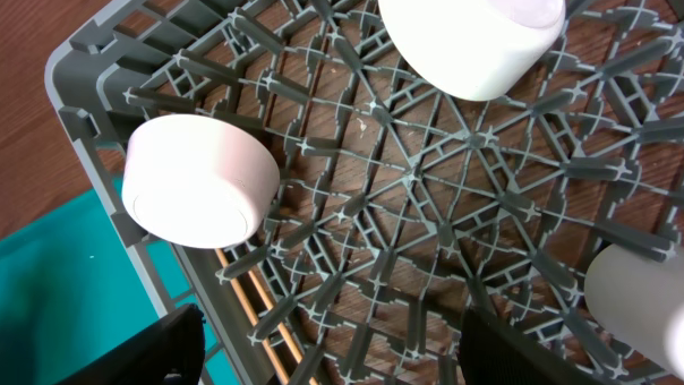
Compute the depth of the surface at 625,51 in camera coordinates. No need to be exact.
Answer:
11 inches
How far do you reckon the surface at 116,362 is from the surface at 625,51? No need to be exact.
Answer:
14 inches
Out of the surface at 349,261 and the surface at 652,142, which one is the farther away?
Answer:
the surface at 349,261
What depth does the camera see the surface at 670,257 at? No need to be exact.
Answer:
9 inches
